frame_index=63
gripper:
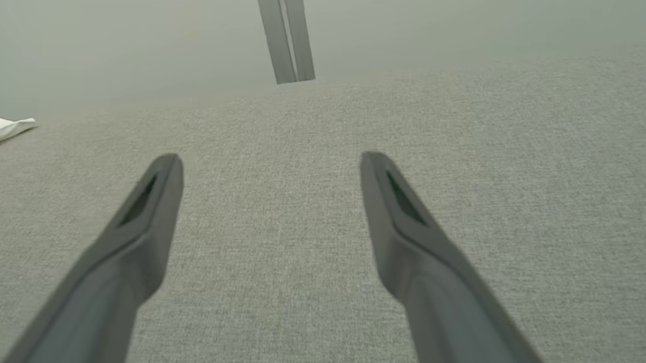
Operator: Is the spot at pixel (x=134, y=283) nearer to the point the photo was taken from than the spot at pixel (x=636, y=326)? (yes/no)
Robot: yes
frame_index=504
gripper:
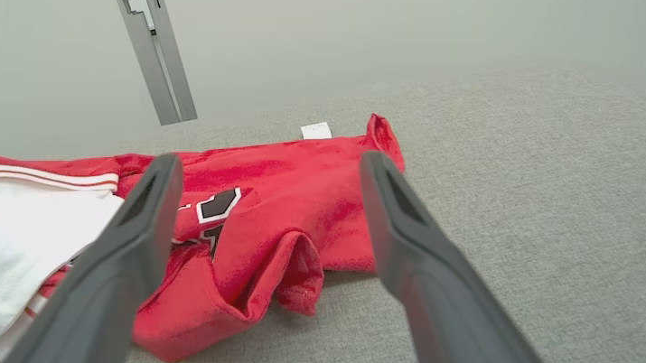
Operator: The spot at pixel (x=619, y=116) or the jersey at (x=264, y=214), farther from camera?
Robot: spot at pixel (x=619, y=116)
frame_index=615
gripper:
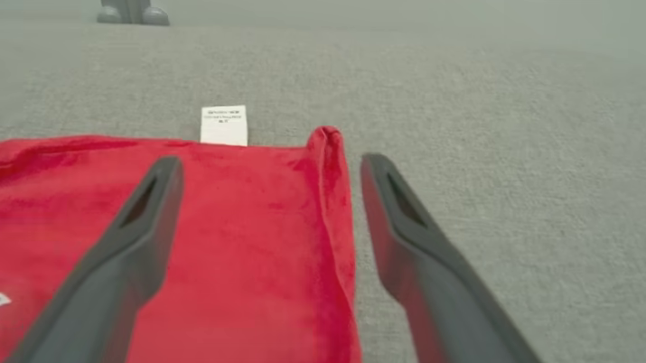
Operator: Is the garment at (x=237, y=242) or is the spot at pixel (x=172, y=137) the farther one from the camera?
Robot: spot at pixel (x=172, y=137)
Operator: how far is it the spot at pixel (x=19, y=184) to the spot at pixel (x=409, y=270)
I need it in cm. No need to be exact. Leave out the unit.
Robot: 20
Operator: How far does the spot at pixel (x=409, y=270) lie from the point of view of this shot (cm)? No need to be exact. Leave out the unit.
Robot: 8
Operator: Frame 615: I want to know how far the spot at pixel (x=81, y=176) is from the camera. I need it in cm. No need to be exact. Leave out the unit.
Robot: 21
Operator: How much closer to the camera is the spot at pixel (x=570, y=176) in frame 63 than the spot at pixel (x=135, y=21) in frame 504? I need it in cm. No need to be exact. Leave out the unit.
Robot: 43
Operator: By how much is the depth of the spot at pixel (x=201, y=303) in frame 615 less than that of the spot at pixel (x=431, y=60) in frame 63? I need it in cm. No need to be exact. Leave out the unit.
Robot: 62
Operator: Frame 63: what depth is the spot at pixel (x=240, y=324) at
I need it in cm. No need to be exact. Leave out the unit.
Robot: 25
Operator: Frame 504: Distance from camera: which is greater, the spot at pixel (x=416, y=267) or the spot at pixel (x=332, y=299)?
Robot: spot at pixel (x=332, y=299)
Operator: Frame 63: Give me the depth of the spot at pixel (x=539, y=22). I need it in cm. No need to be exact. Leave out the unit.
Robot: 75
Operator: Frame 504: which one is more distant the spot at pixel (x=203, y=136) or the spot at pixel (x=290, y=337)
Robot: spot at pixel (x=203, y=136)
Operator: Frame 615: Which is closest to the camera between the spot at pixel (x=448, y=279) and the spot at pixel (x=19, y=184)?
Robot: spot at pixel (x=448, y=279)
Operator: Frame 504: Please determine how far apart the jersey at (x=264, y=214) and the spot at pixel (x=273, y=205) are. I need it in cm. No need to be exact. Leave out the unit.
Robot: 1
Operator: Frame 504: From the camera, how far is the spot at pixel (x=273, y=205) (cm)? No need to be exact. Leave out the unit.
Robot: 27
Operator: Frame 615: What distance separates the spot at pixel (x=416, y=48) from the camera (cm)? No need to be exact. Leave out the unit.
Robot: 37
